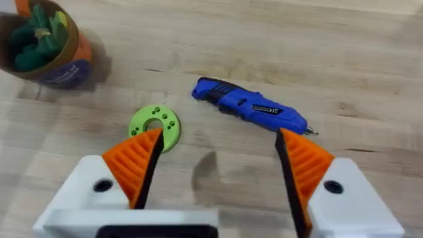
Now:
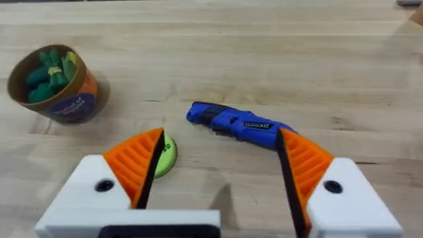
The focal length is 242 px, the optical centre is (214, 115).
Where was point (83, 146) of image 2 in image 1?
[80, 115]
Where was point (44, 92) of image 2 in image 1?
[32, 59]
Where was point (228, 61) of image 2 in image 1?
[237, 31]
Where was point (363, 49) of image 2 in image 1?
[380, 30]
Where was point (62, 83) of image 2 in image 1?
[53, 50]
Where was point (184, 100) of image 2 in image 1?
[188, 72]
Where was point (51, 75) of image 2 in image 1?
[39, 38]
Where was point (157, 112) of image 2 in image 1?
[159, 83]
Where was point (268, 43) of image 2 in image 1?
[282, 14]
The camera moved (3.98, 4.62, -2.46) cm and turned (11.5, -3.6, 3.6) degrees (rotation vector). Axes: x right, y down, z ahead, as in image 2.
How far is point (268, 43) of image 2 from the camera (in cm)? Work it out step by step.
Same point in image 1: (282, 14)
Lens distortion: small
Corrected for the turn = (282, 14) rotated by (-11.5, 3.6, -3.6) degrees = (289, 62)
Shift in x = 289 - 268 = 21 px
Pixels from centre = 289 - 214 = 75 px
Depth = (focal length · move right - pixels from centre · move ahead) / shift = (242 · 3.98 - 75 · (-2.46)) / 21 = (963.16 - (-184.5)) / 21 = 1147.66 / 21 = 54.7 cm
